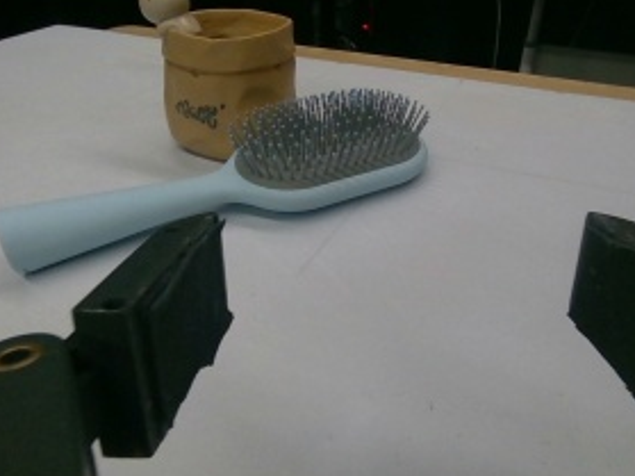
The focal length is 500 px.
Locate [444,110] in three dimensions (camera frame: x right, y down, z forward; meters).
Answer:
(0.097, -0.097, 0.367)

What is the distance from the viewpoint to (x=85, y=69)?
48.9 centimetres

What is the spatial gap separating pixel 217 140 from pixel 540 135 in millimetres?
213

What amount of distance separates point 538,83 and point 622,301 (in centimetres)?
42.3

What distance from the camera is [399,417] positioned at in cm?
16.3

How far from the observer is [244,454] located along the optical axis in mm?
157

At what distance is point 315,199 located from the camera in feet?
0.83

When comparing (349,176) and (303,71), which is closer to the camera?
(349,176)

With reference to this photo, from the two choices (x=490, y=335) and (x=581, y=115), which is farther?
(x=581, y=115)

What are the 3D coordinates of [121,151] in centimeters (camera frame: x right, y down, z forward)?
(-12.9, -5.8, 33.8)

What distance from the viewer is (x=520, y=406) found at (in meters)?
0.16

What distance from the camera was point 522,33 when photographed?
4.951ft

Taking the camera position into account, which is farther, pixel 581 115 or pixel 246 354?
pixel 581 115

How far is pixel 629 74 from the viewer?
56.20 inches

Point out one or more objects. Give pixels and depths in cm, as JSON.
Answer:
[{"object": "brush", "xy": [322, 151], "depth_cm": 25.6}]

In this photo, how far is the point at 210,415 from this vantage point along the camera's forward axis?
0.557 ft

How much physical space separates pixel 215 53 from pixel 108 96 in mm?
195

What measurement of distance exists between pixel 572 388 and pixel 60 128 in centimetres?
36.9
